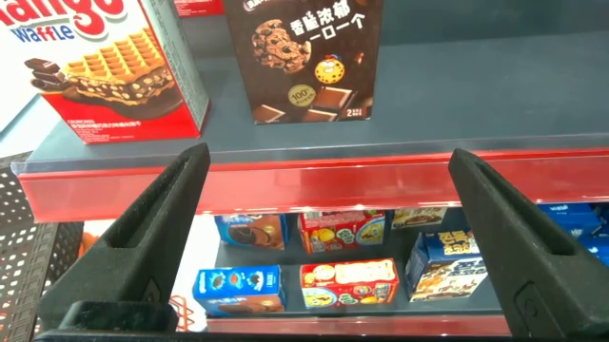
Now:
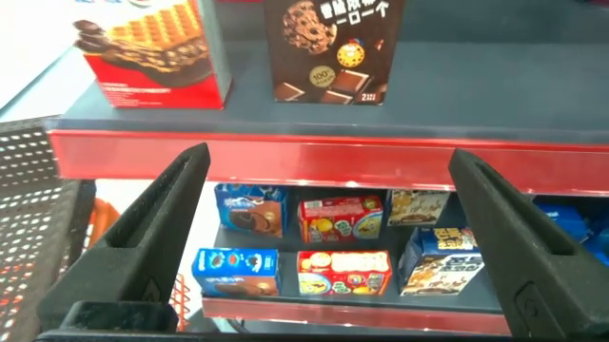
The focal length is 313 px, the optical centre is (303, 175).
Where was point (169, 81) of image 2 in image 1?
[138, 113]
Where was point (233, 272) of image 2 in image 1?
[235, 292]
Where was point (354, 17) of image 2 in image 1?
[328, 31]
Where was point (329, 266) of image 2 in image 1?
[333, 279]
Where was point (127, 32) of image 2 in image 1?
[85, 68]
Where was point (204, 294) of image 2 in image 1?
[208, 315]
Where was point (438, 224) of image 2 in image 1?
[443, 225]
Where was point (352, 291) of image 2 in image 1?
[359, 301]
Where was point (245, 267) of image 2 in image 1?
[246, 286]
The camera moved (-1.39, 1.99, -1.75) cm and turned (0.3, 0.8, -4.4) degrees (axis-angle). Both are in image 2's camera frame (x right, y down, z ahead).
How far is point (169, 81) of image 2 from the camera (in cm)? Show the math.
Same point in image 1: (138, 113)
Lens distortion: small
With the camera's turn undone = (138, 113) rotated by (-0.3, -0.8, 4.4) degrees = (138, 102)
Shift in x = 138 - 169 = -31 px
Pixels from centre = 138 - 303 = -165 px
Depth = (focal length * move right - pixels from centre * move ahead) / shift = (313 * (-1.39) - (-165) * (-1.75)) / (-31) = (-435.07 - 288.75) / (-31) = -723.82 / (-31) = 23.3 cm
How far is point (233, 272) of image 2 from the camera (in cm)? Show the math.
Same point in image 1: (235, 292)
Lens distortion: small
With the camera's turn undone = (235, 292) rotated by (-0.3, -0.8, 4.4) degrees = (221, 289)
Shift in y = 289 - 272 = 17 px
Pixels from centre = 289 - 175 = 114 px
Depth = (focal length * move down - pixels from centre * move ahead) / shift = (313 * 1.99 - 114 * (-1.75)) / 17 = (622.87 - (-199.5)) / 17 = 822.37 / 17 = 48.4 cm
